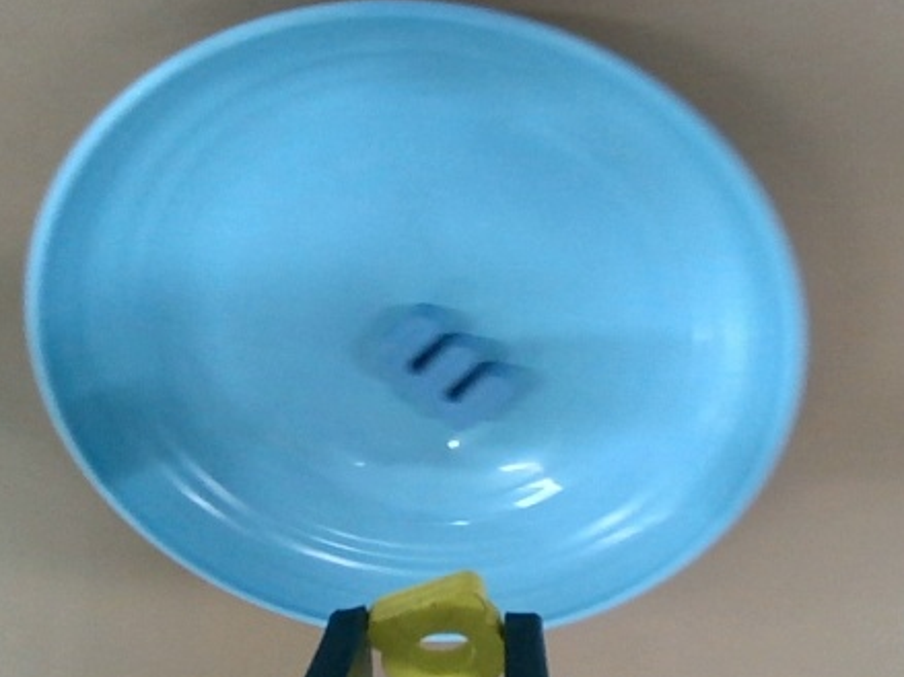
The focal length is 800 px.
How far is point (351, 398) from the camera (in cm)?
23.3
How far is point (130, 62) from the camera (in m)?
0.188
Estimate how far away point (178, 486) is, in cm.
24.1
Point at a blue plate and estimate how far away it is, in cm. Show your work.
Location: (406, 295)
Edge pixels: (27, 307), (803, 314)
Size in pixels = √((803 - 27)² + (314 - 307)²) = 776 px
True size ≈ 18.9 cm
Distance = focal length · true size / size in pixels = 800 · 18.9 / 776 = 19.5 cm
